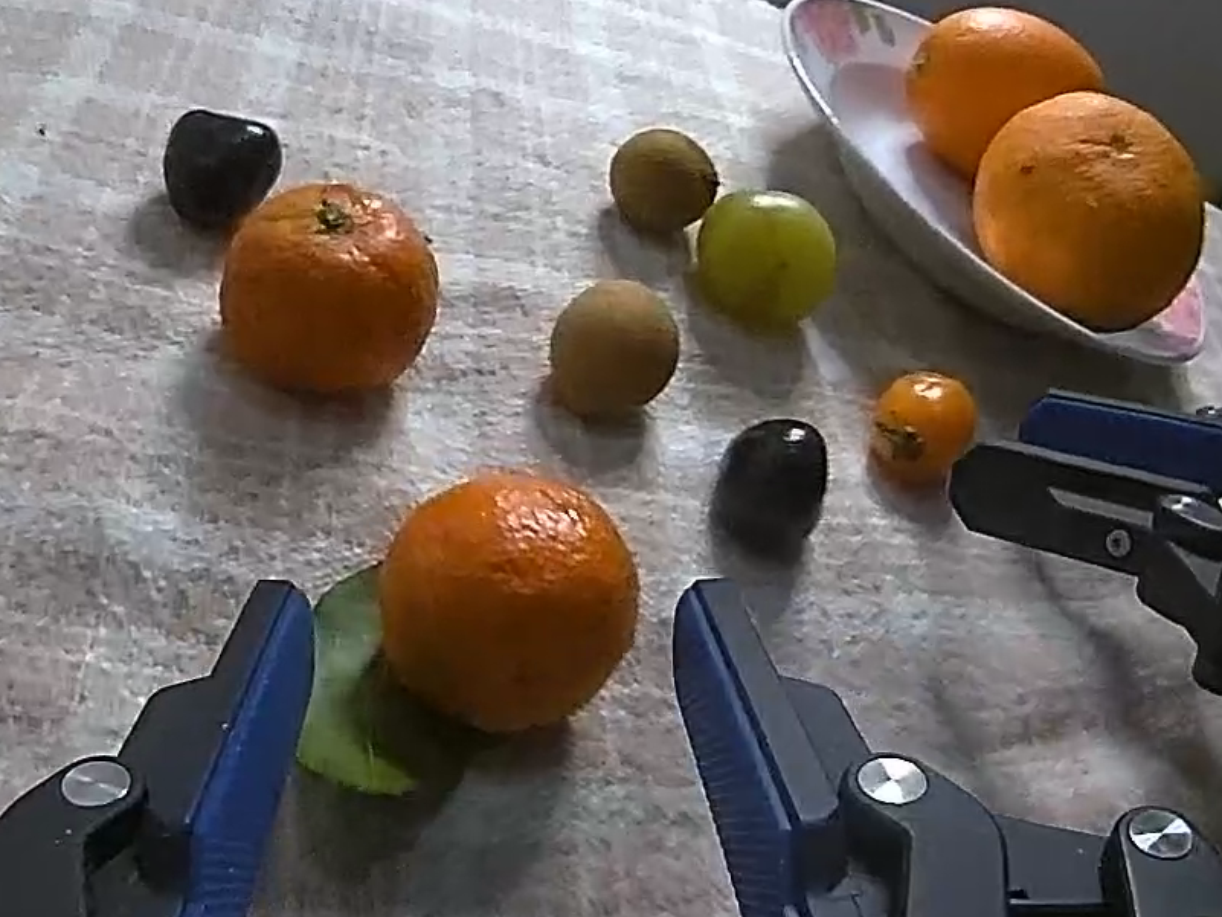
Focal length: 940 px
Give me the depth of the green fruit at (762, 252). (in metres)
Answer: 0.208
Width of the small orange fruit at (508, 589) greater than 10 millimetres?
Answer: Yep.
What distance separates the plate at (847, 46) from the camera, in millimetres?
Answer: 306
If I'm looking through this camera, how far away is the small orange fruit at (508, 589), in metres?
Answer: 0.117
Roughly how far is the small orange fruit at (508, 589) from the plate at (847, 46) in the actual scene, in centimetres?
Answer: 26.6
